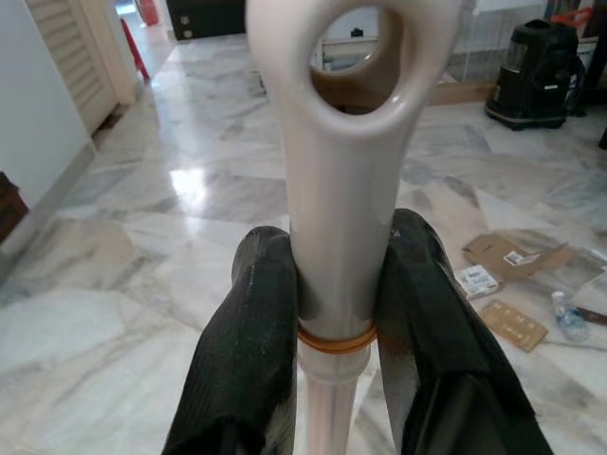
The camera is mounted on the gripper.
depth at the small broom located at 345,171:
2.5 inches.
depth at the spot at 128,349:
37.9 inches.
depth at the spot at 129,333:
39.4 inches.
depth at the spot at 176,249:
49.2 inches.
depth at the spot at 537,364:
33.9 inches.
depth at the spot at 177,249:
49.2 inches.
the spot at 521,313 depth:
37.5 inches.
